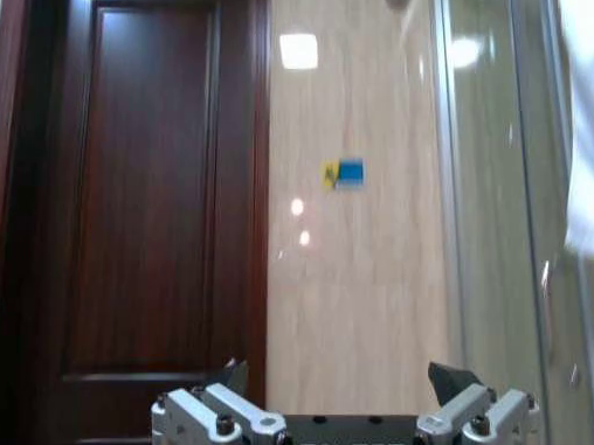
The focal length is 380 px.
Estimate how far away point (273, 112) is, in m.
1.149
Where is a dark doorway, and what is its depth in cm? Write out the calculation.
Position in the image: (130, 289)
Endpoints: (4, 232), (255, 253)
Apparent size = sqrt((255 - 4)^2 + (253 - 232)^2) = 252 px
Actual size ≈ 71.7 cm
Depth = focal length * actual size / apparent size = 380 * 71.7 / 252 = 108.1 cm
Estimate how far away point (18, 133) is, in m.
1.118
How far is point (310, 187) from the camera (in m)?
1.111
